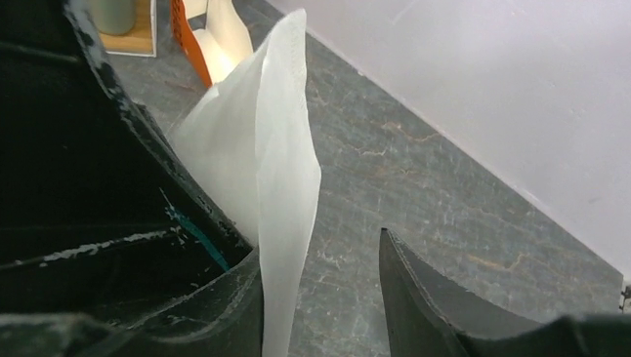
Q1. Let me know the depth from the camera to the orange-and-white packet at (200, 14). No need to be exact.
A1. About 52 centimeters.

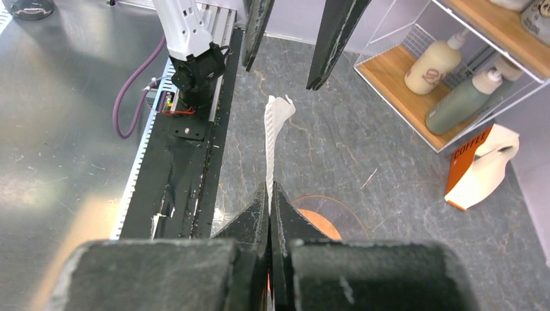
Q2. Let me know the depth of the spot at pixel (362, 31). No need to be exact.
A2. About 78 centimeters.

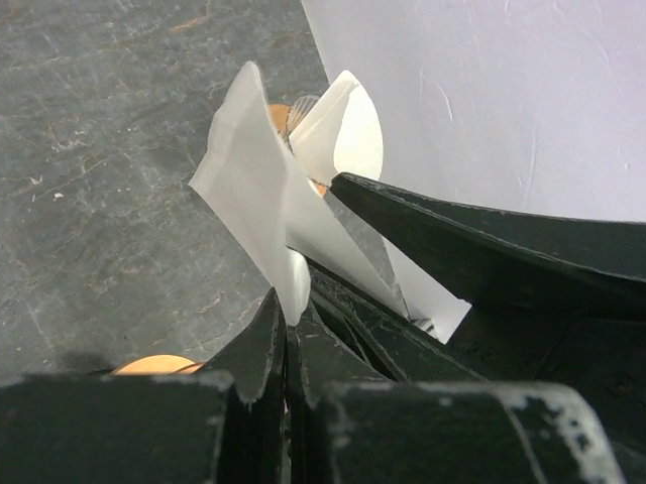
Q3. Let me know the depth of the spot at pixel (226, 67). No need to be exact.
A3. About 62 centimeters.

